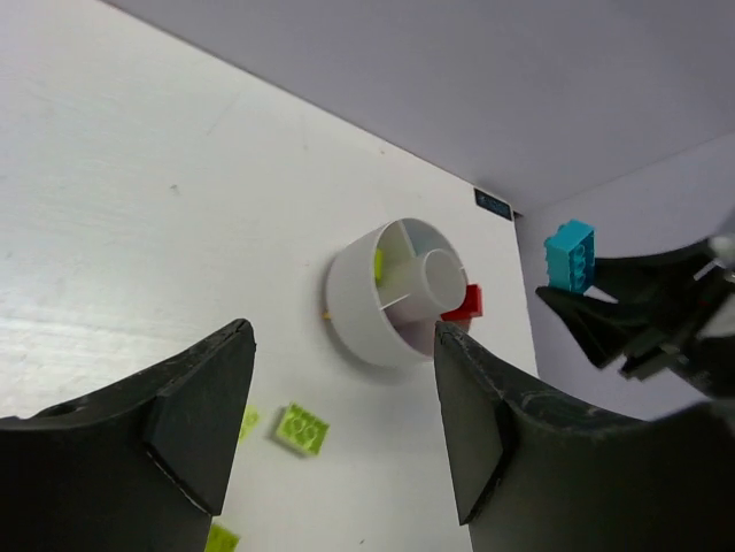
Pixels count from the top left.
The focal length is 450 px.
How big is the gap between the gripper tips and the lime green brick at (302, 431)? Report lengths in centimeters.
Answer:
28.9 centimeters
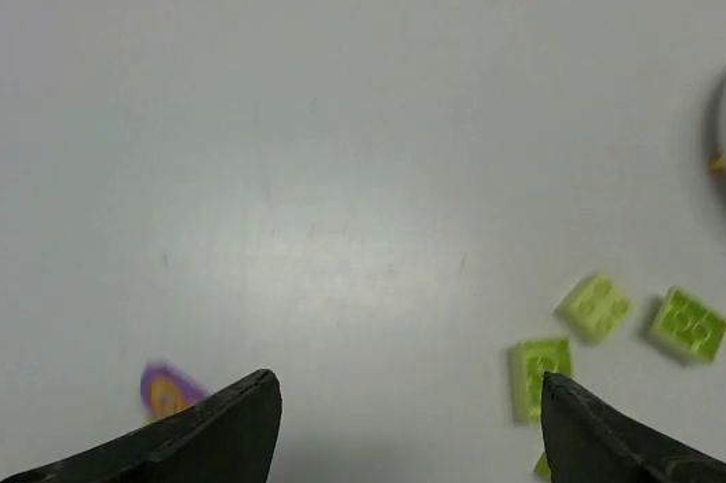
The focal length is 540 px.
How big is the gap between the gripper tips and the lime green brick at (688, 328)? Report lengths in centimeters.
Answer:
25.7 centimeters
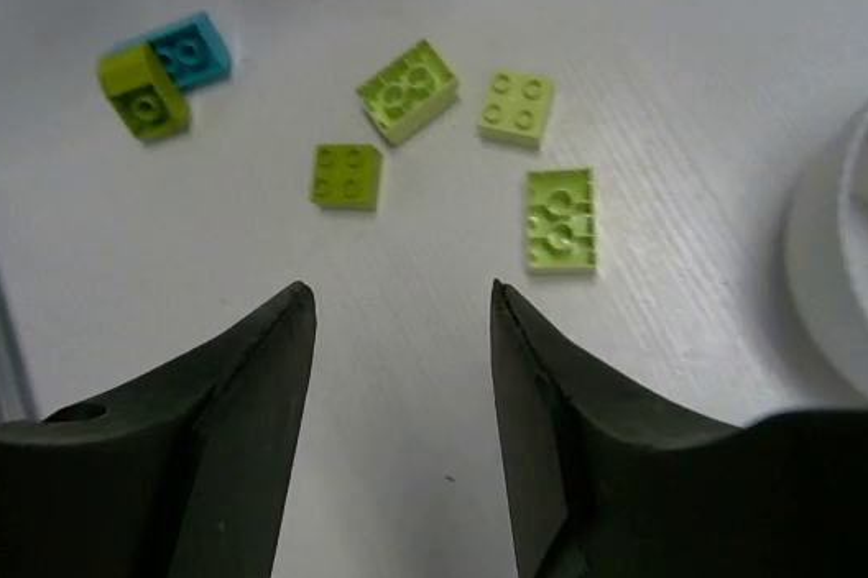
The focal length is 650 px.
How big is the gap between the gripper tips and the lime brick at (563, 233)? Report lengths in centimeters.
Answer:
16.8 centimeters
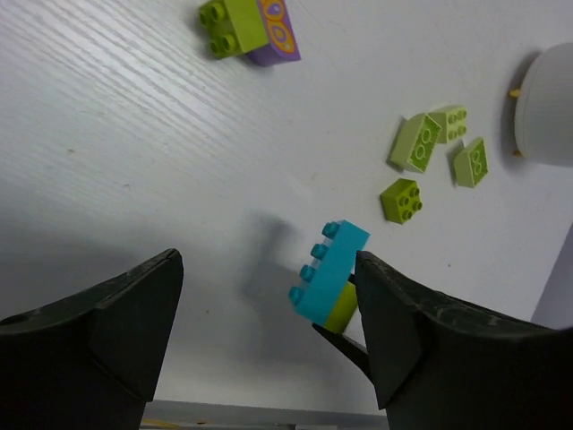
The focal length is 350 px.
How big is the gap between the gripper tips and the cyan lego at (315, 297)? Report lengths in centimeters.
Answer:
7.4 centimeters
